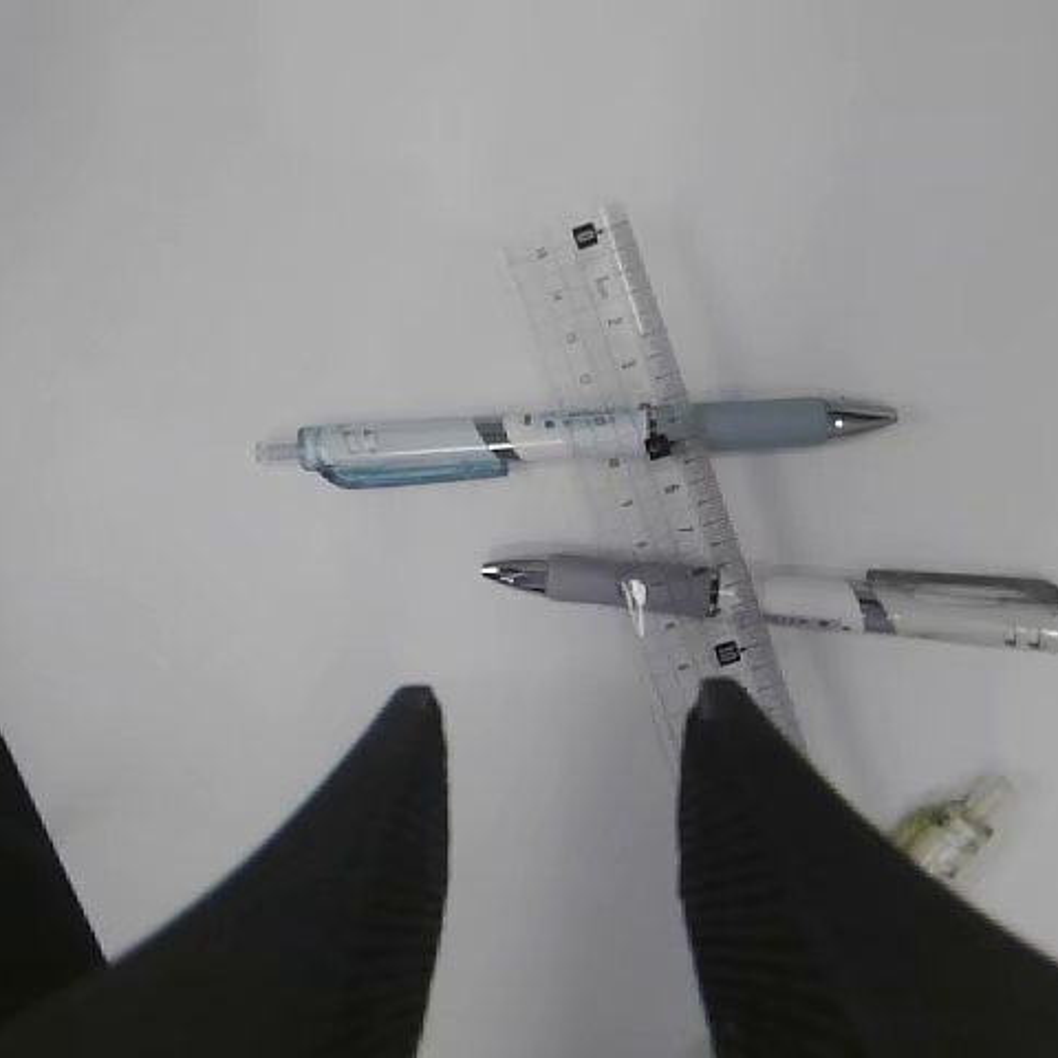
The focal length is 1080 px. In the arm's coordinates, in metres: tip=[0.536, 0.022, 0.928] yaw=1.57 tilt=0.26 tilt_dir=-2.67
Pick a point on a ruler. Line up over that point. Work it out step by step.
Ruler: pixel (662, 519)
Where the gripper would land: (614, 483)
Offset right in the image ≈ 0.012 m
Offset up in the image ≈ -0.008 m
Image right, in the arm's axes = (cos(yaw), sin(yaw)) = (cos(1.57), sin(1.57)) = (0.001, 1.000)
Image up, in the arm's axes = (-sin(yaw), cos(yaw)) = (-1.000, 0.001)
Move = offset right × image right + offset up × image up = 0.012 × (0.001, 1.000) + (-0.008) × (-1.000, 0.001) = (0.008, 0.012) m
Target = tip + move = (0.536, 0.022) + (0.008, 0.012) = (0.544, 0.034) m
Length of the move = √(0.008² + 0.012²) = 0.014 m
Lined up already (within 0.02 m)? 0.014 < 0.02, so yes
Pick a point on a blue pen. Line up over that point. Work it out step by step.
Blue pen: pixel (411, 448)
Where the gripper would land: (614, 483)
Offset right in the image ≈ -0.047 m
Offset up in the image ≈ 0.009 m
Image right, in the arm's axes = (cos(yaw), sin(yaw)) = (cos(1.57), sin(1.57)) = (0.001, 1.000)
Image up, in the arm's axes = (-sin(yaw), cos(yaw)) = (-1.000, 0.001)
Move = offset right × image right + offset up × image up = -0.047 × (0.001, 1.000) + 0.009 × (-1.000, 0.001) = (-0.009, -0.047) m
Target = tip + move = (0.536, 0.022) + (-0.009, -0.047) = (0.527, -0.025) m
Length of the move = √((-0.009)² + (-0.047)²) = 0.048 m
Lined up already (within 0.02 m)? 0.048 ≥ 0.02, so no
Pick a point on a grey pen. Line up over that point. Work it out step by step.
Grey pen: pixel (827, 600)
Where the gripper would land: (614, 483)
Offset right in the image ≈ 0.051 m
Offset up in the image ≈ -0.027 m
Image right, in the arm's axes = (cos(yaw), sin(yaw)) = (cos(1.57), sin(1.57)) = (0.001, 1.000)
Image up, in the arm's axes = (-sin(yaw), cos(yaw)) = (-1.000, 0.001)
Move = offset right × image right + offset up × image up = 0.051 × (0.001, 1.000) + (-0.027) × (-1.000, 0.001) = (0.027, 0.051) m
Target = tip + move = (0.536, 0.022) + (0.027, 0.051) = (0.563, 0.073) m
Length of the move = √(0.027² + 0.051²) = 0.058 m
Lined up already (within 0.02 m)? 0.058 ≥ 0.02, so no
